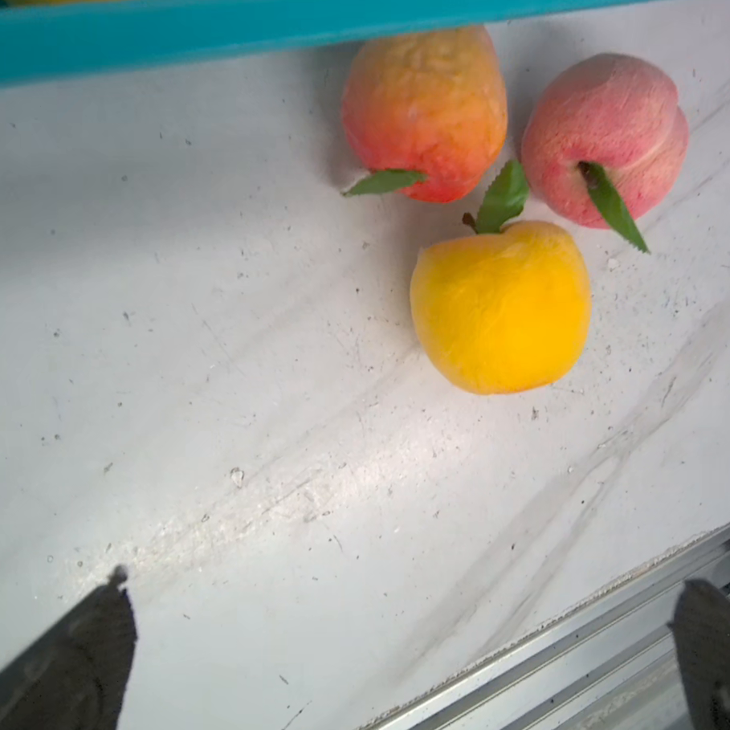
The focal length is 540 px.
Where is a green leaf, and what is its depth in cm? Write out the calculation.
Location: (603, 193)
Opposite edges: (584, 162), (636, 247)
Span in the image = √((636 − 584)² + (247 − 162)²) = 100 px
Actual span ≈ 4.2 cm
Distance = focal length × actual span / span in the image = 540 × 4.2 / 100 = 22.7 cm
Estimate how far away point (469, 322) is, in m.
0.203
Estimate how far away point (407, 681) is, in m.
0.275
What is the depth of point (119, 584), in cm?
21.6
